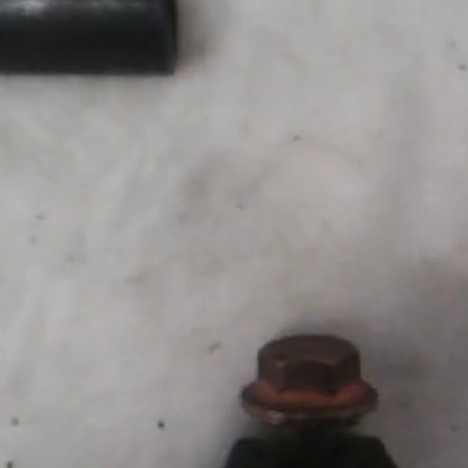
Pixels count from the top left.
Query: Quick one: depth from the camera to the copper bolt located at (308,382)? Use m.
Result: 0.107 metres
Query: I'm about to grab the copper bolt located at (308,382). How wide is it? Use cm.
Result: 1.6 centimetres
